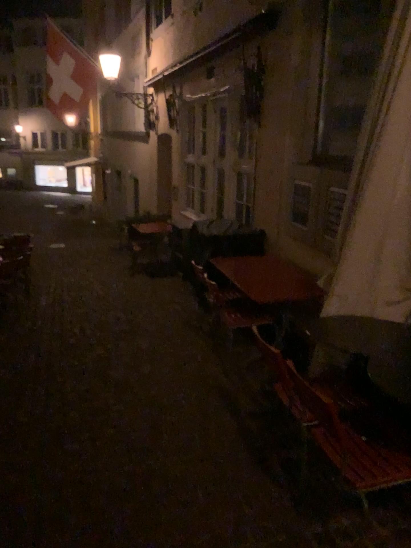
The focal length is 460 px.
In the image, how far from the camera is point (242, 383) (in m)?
3.52

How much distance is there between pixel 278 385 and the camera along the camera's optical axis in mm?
2320

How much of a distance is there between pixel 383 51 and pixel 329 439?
2179 millimetres

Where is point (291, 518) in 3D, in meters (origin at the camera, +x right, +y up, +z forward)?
(0.40, -1.15, 2.12)

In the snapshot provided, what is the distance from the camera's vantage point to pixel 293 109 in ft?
15.9

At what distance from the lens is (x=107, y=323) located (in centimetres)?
499

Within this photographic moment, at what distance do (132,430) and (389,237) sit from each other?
197 cm

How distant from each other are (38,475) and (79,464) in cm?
21

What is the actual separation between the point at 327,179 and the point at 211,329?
71.6 inches

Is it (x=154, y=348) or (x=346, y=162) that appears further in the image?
(x=154, y=348)

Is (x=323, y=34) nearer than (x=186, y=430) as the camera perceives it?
No

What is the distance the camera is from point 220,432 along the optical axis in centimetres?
284

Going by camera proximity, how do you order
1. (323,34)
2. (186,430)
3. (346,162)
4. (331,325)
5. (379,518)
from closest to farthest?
(379,518)
(331,325)
(186,430)
(346,162)
(323,34)

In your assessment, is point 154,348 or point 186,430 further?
point 154,348

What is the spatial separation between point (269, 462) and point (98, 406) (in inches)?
51.1

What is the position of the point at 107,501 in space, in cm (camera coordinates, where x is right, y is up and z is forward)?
(-48, -115, 226)

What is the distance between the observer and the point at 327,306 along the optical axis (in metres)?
2.75

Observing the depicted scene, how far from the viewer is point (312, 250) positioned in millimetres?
4258

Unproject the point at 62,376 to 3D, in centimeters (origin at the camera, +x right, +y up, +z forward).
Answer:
(-115, -88, 371)

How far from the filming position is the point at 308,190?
4293 mm

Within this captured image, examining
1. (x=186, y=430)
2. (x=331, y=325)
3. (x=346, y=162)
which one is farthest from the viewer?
(x=346, y=162)

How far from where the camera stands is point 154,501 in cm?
226

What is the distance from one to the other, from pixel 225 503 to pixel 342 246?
5.12ft
